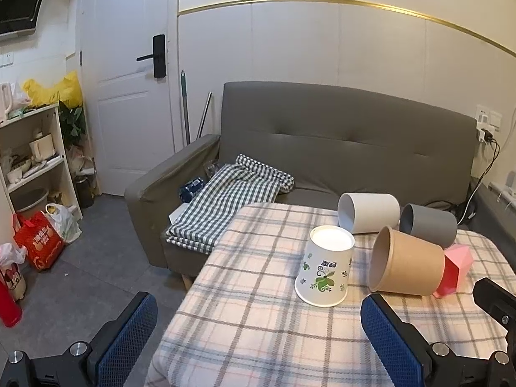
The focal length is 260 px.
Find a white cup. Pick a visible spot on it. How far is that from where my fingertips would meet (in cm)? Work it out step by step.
Where the fingertips would meet: at (258, 289), depth ≈ 13.1 cm
White cup: at (321, 282), depth ≈ 28.7 cm
Ahead = object depth - fingertip depth = 28.7 - 13.1 = 15.6 cm
Right of the fingertips ≈ 7.4 cm
Down from the fingertips ≈ 3.5 cm
Straight-line distance = √(ahead² + right² + down²) = √(15.6² + 7.4² + 3.5²) = 17.6 cm
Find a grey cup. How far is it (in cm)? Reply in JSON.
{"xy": [430, 224], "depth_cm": 37.0}
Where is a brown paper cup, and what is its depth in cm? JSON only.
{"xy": [404, 264], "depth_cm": 27.0}
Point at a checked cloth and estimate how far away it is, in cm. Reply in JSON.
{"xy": [248, 181], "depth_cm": 97.4}
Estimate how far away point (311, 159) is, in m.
1.037
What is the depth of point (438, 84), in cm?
80.0
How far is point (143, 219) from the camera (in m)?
0.796
